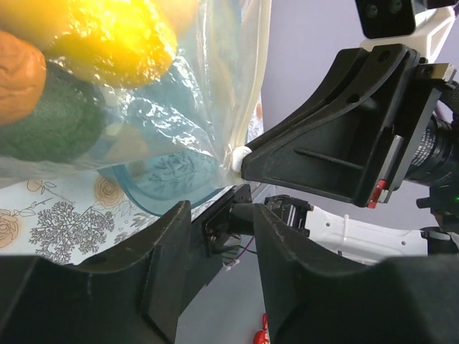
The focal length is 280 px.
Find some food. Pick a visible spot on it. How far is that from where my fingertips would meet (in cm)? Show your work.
Where the fingertips would meet: at (221, 208), depth ≈ 14.9 cm
Food: at (23, 64), depth ≈ 9.2 cm
Ahead = object depth - fingertip depth = 9.2 - 14.9 = -5.7 cm
Right of the fingertips ≈ -6.5 cm
Down from the fingertips ≈ -5.5 cm
Total distance = √(ahead² + right² + down²) = √((-5.7)² + (-6.5)² + (-5.5)²) = 10.2 cm
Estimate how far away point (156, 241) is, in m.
0.089
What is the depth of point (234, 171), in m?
0.164
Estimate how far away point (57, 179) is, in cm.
24.5
